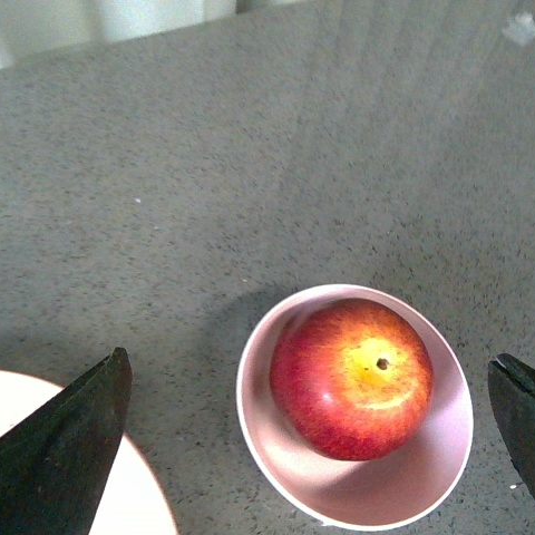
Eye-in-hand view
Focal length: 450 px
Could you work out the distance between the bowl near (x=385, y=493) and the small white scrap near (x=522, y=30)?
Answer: I'd say 55 cm.
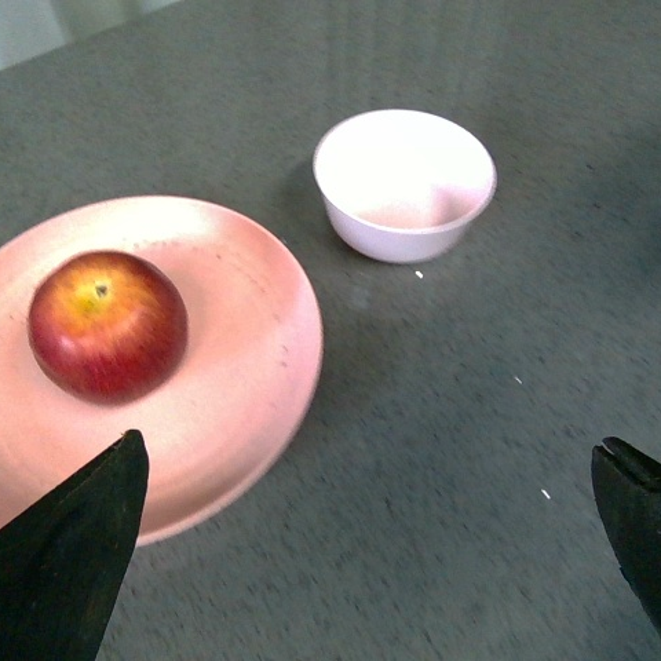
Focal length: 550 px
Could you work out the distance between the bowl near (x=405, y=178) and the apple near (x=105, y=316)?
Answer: I'd say 25 cm.
